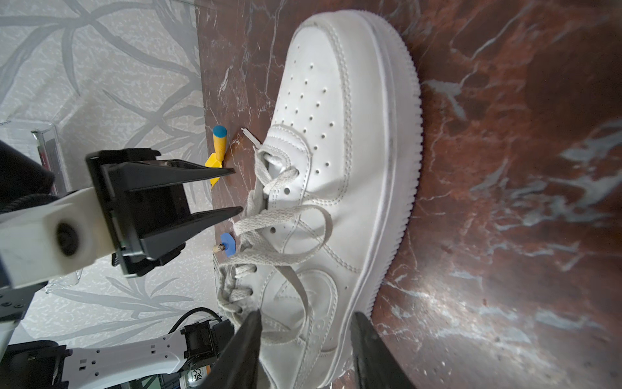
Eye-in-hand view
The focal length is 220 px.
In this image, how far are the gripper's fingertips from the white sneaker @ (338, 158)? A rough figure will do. About 8 cm.
